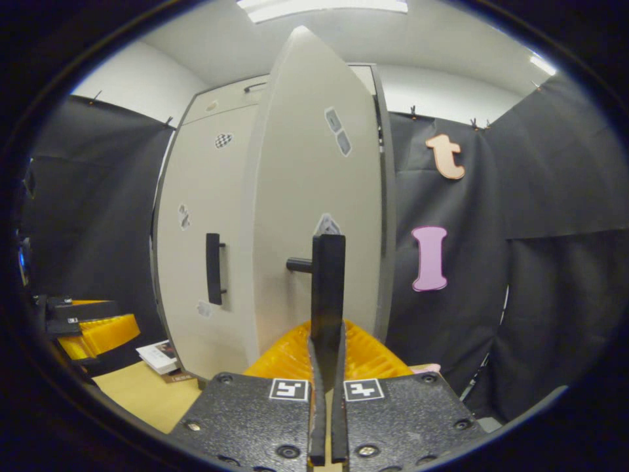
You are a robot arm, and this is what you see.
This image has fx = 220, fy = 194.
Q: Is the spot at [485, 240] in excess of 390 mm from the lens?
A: yes
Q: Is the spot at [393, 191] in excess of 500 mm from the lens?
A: no
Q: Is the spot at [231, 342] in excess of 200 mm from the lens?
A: yes
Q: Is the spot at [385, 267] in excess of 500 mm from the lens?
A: no
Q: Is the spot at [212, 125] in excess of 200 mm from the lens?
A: yes
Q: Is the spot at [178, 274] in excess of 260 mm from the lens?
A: yes
